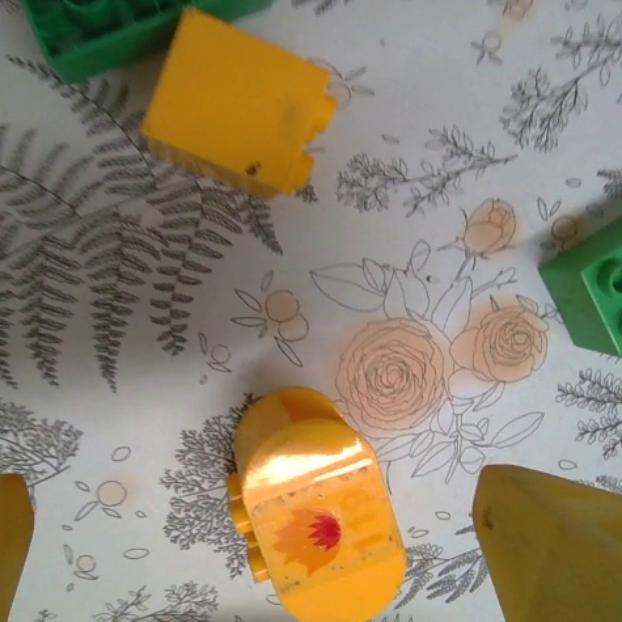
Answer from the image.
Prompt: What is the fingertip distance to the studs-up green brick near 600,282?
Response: 126 mm.

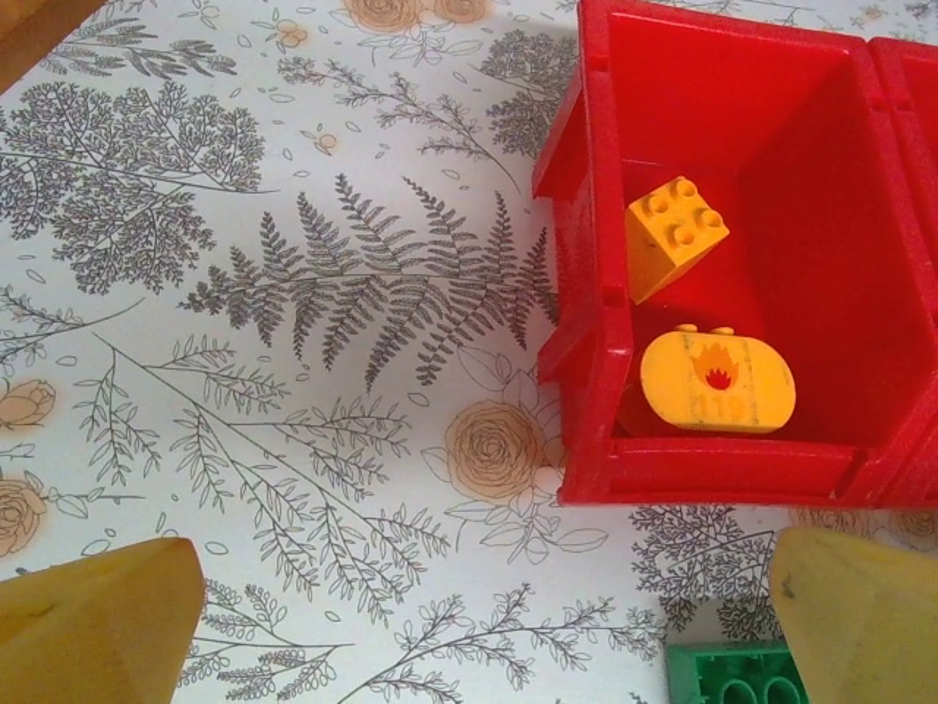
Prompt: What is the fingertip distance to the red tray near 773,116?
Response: 245 mm.

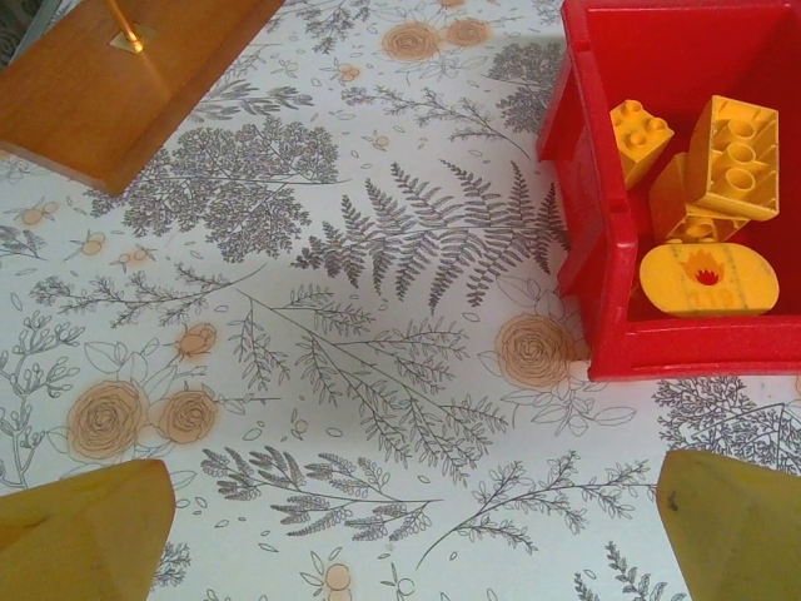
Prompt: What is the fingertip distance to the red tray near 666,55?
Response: 270 mm.

